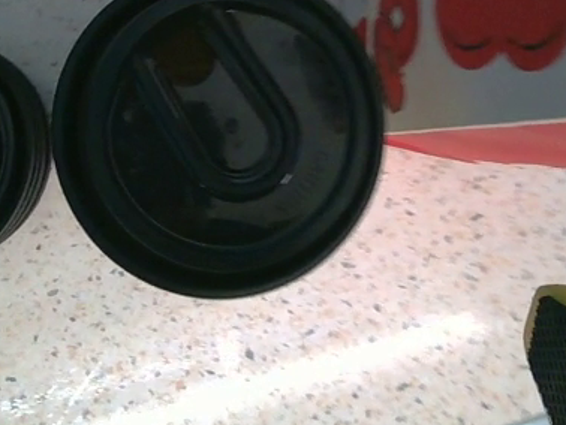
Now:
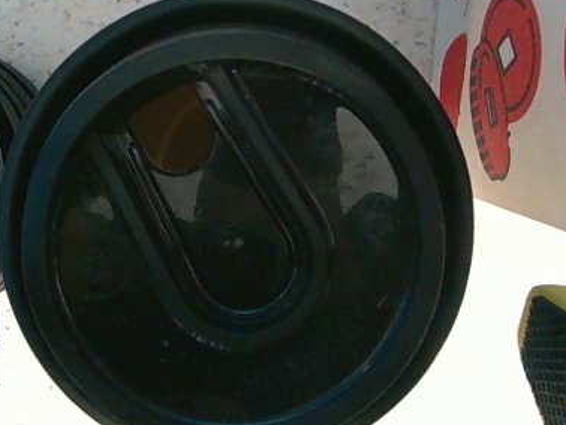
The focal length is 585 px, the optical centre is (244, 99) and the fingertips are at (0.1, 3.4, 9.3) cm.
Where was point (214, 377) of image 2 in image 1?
[222, 217]
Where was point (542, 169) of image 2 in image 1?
[425, 90]
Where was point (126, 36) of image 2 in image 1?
out of view
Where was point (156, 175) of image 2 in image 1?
[174, 86]
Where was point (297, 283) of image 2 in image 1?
[275, 151]
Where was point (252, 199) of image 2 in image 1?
[242, 98]
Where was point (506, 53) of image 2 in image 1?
[397, 17]
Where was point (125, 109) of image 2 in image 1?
[152, 40]
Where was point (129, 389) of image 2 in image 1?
[163, 229]
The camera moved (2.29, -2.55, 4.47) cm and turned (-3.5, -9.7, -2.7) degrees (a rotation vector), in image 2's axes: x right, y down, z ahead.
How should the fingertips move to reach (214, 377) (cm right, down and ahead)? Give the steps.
Same point in image 1: (222, 217)
Lens distortion: small
Without the rotation = (222, 217) rotated by (3.5, 9.7, 2.7) degrees = (316, 182)
Disparity in y = 182 - 377 = -195 px
Pixels from centre = 182 - 99 = 83 px
Depth = (focal length * move down - pixels from centre * move ahead) / disparity = (585 * (-2.55) - 83 * 4.47) / (-195) = (-1491.75 - 371.01) / (-195) = -1862.76 / (-195) = 9.6 cm
Right of the camera = (x - centre x) * depth / focal length = (214 - 244) * 9.6 / 585 = -0.5 cm
Down from the camera = (y - centre y) * depth / focal length = (377 - 99) * 9.6 / 585 = 4.6 cm
Offset = (right, down, depth) - fingertips = (-0.5, 4.6, 9.6) - (0.1, 3.4, 9.3) = (-0.6, 1.2, 0.3) cm
Between the fingers? maybe
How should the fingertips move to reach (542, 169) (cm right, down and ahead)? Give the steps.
Same point in image 1: (425, 90)
Lens distortion: small
Without the rotation = (425, 90) rotated by (3.5, 9.7, 2.7) degrees = (542, 64)
Disparity in y = 64 - 169 = -105 px
Pixels from centre = 64 - 99 = -35 px
Depth = (focal length * move down - pixels from centre * move ahead) / disparity = (585 * (-2.55) - (-35) * 4.47) / (-105) = (-1491.75 - (-156.45)) / (-105) = -1335.3 / (-105) = 12.7 cm
Right of the camera = (x - centre x) * depth / focal length = (542 - 244) * 12.7 / 585 = 6.5 cm
Down from the camera = (y - centre y) * depth / focal length = (169 - 99) * 12.7 / 585 = 1.5 cm
Offset = (right, down, depth) - fingertips = (6.5, 1.5, 12.7) - (0.1, 3.4, 9.3) = (6.4, -1.9, 3.4) cm
Between the fingers? no
